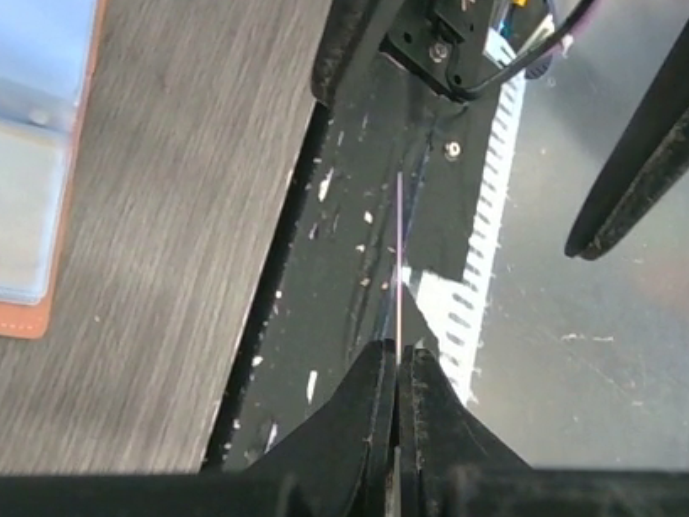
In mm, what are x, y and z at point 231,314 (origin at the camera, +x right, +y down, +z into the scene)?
(-46, 23, 308)

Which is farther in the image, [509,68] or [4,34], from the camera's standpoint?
[509,68]

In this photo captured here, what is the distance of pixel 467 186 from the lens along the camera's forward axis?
0.41m

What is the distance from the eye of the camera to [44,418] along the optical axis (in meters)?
0.26

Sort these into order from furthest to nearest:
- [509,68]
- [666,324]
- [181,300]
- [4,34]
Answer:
[666,324], [509,68], [181,300], [4,34]

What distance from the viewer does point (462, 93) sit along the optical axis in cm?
40.7

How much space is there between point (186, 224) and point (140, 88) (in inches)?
2.26

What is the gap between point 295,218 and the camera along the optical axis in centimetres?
33.8

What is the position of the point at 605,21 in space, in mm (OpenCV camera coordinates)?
(202, -183, 546)

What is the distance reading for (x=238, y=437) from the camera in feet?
0.98

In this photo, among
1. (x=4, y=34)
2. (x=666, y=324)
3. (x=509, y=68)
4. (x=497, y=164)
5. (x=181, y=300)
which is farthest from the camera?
(x=666, y=324)

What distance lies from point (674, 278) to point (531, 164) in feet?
0.61

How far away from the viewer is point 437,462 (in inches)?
3.20

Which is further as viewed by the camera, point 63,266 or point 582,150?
point 582,150

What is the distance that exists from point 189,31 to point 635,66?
0.39m

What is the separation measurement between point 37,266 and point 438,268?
201mm

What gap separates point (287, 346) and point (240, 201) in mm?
66

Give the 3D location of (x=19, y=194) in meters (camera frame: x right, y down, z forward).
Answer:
(-0.109, -0.022, 0.255)

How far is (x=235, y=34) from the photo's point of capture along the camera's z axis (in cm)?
33.2

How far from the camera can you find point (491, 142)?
433 mm

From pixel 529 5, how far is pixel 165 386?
35.3 cm

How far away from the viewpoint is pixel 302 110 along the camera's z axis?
1.144ft

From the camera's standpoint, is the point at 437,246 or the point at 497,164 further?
the point at 497,164
